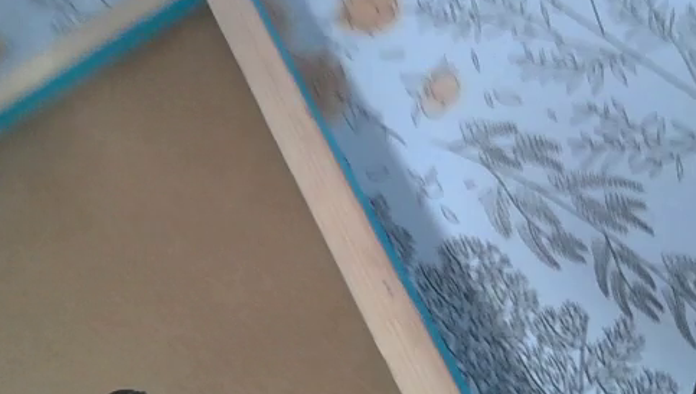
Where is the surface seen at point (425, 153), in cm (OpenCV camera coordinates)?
(2.7, -1.5, 20.8)

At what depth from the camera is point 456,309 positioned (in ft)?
0.623

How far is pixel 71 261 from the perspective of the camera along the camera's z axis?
9.39 inches

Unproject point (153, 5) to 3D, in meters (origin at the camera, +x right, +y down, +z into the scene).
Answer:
(-0.073, -0.072, 0.243)

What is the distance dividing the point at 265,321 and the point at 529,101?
0.113 meters

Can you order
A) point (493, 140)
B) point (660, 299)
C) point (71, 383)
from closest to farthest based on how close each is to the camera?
point (660, 299)
point (493, 140)
point (71, 383)

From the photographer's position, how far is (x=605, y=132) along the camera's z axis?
19.0cm

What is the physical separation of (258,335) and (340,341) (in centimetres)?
2.9

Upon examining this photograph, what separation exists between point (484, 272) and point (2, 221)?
18.7 centimetres

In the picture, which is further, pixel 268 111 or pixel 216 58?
pixel 216 58

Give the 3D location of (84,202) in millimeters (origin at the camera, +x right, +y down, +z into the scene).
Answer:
(-99, 2, 245)

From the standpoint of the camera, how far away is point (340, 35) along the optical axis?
9.17 inches

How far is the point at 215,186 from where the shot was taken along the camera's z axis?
22.8 cm

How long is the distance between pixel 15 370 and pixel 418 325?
15.1cm

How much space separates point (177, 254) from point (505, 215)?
115mm

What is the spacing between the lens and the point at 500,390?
0.178m

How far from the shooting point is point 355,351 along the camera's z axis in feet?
0.633

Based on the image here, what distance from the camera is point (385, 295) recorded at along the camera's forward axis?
0.586ft

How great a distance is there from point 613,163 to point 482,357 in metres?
0.073

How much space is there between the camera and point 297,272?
0.208 m

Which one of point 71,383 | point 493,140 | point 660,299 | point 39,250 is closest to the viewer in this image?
point 660,299

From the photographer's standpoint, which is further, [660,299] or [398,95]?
[398,95]
